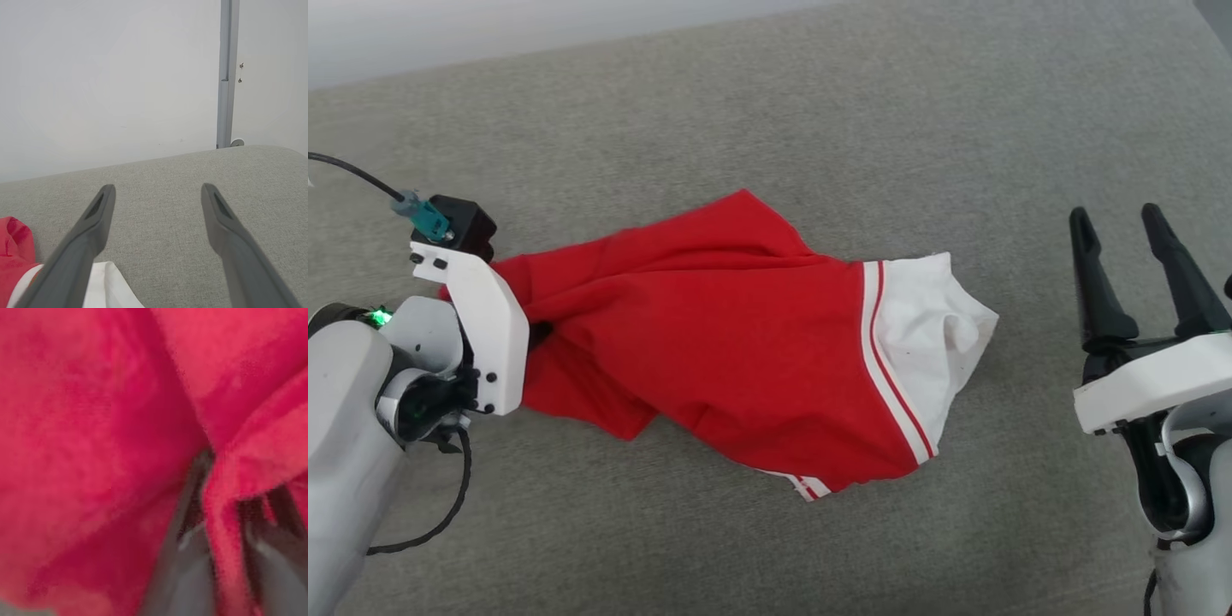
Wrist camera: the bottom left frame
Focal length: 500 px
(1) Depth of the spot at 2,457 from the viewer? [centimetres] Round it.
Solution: About 10 centimetres.
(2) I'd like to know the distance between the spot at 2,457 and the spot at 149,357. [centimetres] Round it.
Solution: About 3 centimetres.
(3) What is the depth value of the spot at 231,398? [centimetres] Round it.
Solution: About 9 centimetres.
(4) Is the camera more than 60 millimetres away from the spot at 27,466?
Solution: Yes.
